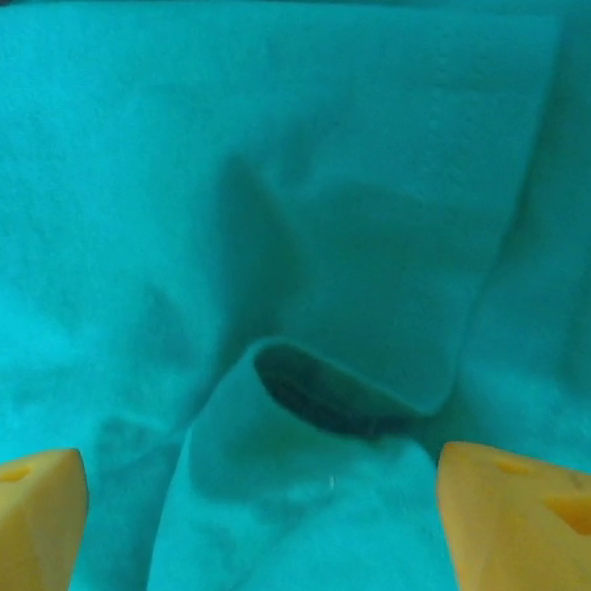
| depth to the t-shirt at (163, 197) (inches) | 4.9 |
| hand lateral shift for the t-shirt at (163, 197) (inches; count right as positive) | -0.9 |
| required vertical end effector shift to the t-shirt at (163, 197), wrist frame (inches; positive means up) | 1.4 |
